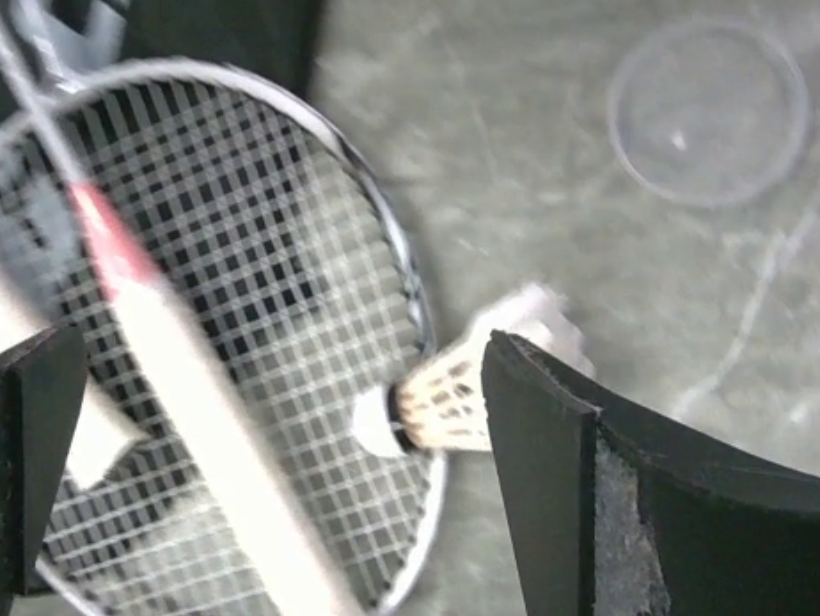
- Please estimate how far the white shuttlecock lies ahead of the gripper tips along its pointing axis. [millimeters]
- 44 millimeters
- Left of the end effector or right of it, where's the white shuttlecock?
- right
